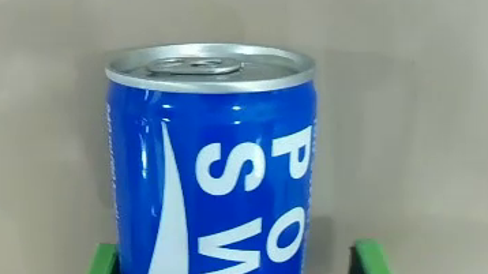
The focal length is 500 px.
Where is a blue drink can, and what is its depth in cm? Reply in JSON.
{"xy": [210, 120], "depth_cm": 9.8}
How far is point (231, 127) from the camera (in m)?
0.099
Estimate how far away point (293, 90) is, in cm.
10.4
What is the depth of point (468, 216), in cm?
15.8
